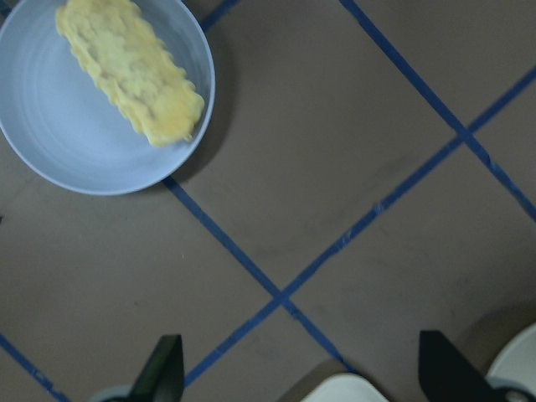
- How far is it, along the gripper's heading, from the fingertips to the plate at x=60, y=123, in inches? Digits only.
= 8.7
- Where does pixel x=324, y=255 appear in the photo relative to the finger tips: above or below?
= above
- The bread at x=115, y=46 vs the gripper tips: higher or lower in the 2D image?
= higher
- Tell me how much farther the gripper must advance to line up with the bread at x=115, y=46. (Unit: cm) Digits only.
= 17.7
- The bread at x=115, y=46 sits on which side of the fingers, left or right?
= left
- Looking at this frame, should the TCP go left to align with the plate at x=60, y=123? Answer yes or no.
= yes
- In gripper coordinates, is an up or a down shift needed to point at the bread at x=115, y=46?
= up
